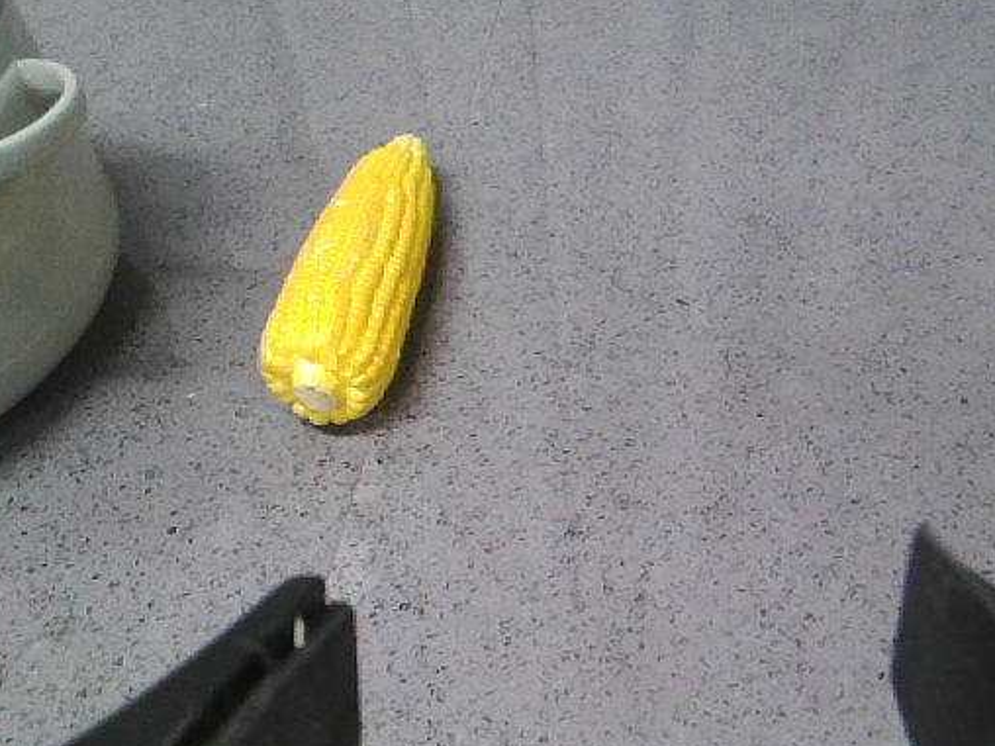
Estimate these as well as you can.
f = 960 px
Q1. How far ahead of the fingertips, in the direction they point, is the corn?
(A) 0.125 m
(B) 0.501 m
(C) 0.251 m
A1. C

Q2. Sighting down the gripper, is the corn within 0.05 m of that line?
(A) Yes
(B) No
A2. B

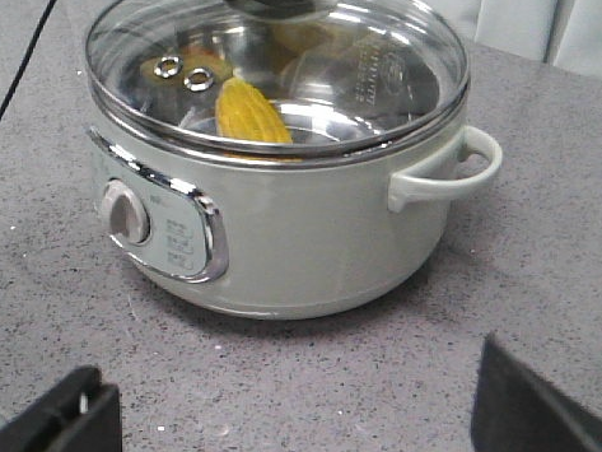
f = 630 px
Q3. How far ahead of the fingertips, in the direction they point, is the corn near (247, 116)?
(A) 0.335 m
(B) 0.201 m
A3. A

